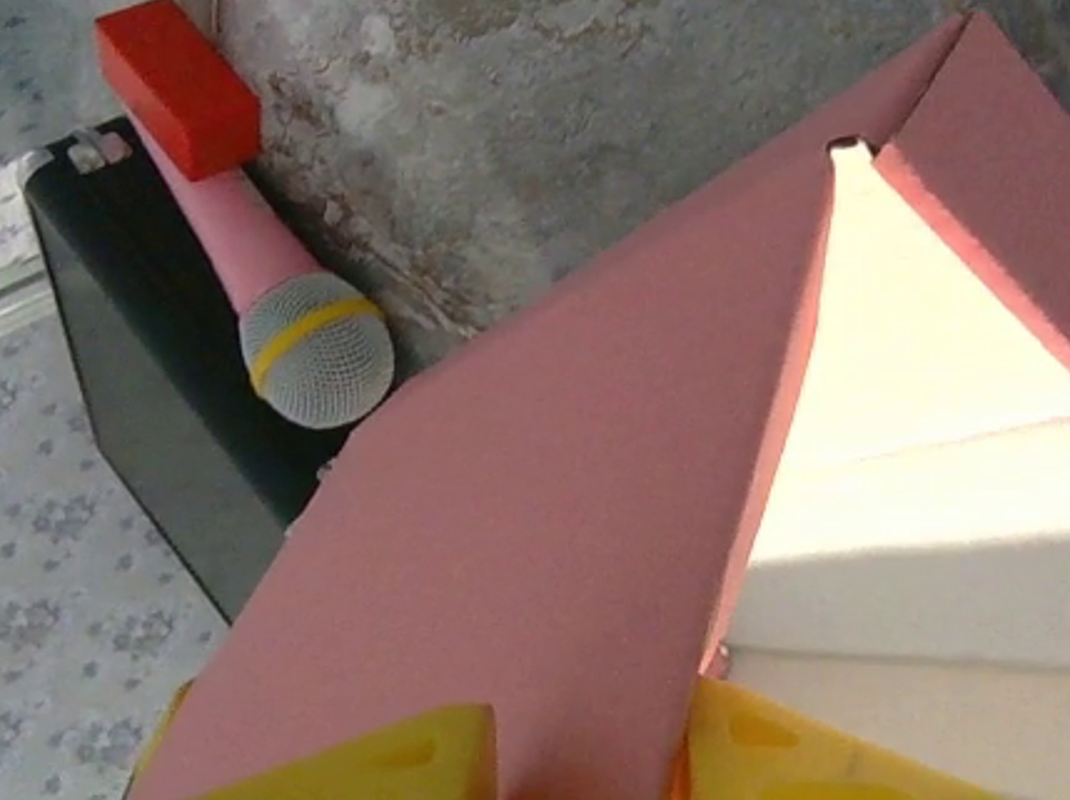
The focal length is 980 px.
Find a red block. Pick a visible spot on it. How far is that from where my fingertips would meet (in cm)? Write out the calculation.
Where the fingertips would meet: pixel (575, 741), depth: about 9.3 cm
Red block: pixel (170, 78), depth: about 34.1 cm
Forward = object depth - fingertip depth = 34.1 - 9.3 = 24.8 cm
Right of the fingertips: about -14.0 cm
Down from the fingertips: about -13.9 cm
Total distance = sqrt(forward^2 + right^2 + down^2) = sqrt(24.8^2 + (-14.0)^2 + (-13.9)^2) = 31.7 cm
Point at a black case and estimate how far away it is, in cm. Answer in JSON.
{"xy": [208, 459], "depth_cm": 39.3}
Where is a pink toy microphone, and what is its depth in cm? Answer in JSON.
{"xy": [315, 340], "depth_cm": 33.1}
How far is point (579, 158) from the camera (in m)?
0.235
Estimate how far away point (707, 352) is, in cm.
10.8
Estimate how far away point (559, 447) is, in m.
0.128
